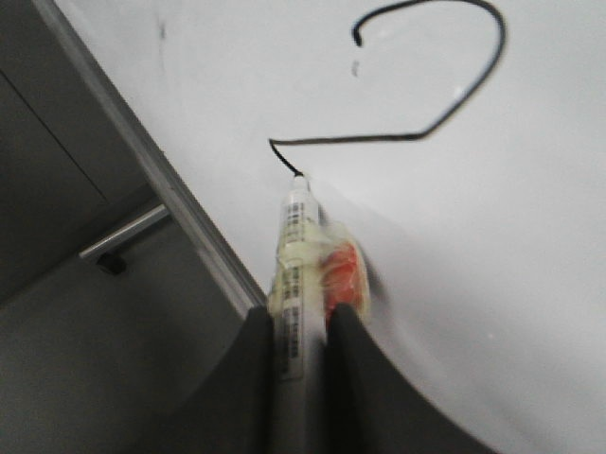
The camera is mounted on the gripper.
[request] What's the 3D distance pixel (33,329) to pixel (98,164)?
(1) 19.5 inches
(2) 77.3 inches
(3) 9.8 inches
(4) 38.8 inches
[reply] 1
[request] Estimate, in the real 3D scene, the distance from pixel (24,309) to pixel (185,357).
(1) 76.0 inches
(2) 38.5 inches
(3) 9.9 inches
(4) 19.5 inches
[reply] 4
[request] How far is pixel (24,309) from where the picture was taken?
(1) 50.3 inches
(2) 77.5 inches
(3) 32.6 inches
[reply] 1
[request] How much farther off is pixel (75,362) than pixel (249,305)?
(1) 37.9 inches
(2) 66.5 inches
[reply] 1
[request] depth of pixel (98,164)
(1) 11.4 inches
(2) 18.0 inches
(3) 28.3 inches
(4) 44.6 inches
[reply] 4
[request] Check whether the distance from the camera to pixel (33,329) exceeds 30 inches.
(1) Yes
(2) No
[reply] 1
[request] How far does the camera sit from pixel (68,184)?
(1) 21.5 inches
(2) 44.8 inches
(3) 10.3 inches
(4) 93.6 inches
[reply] 2
